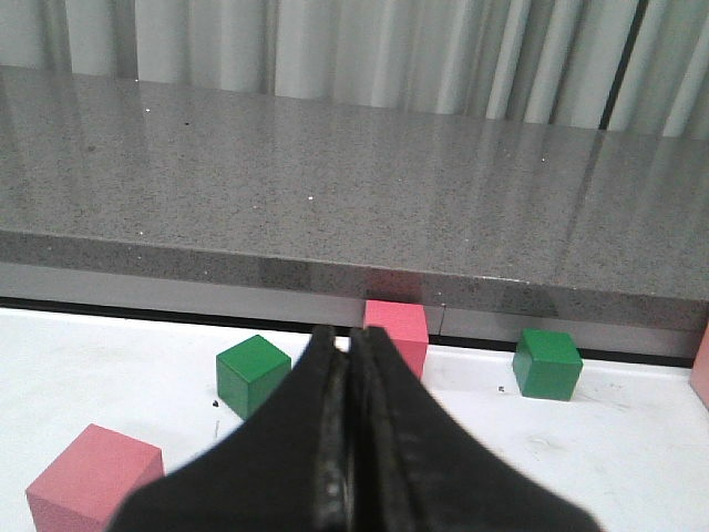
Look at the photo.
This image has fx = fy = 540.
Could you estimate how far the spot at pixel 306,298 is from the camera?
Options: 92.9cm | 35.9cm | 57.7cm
57.7cm
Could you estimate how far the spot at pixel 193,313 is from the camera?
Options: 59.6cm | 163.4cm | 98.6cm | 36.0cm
59.6cm
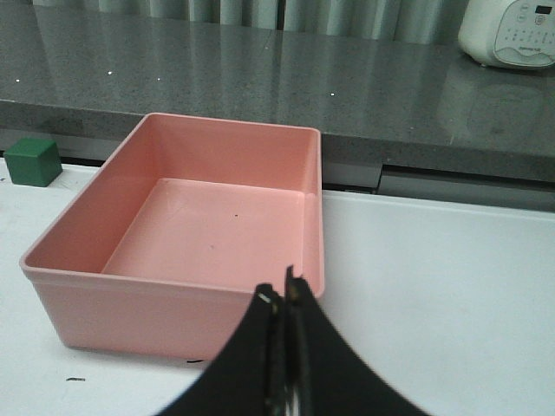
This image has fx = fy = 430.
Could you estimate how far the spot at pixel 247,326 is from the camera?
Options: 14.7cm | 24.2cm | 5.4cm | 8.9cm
8.9cm
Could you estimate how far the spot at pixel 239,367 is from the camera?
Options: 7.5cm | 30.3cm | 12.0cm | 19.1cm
7.5cm
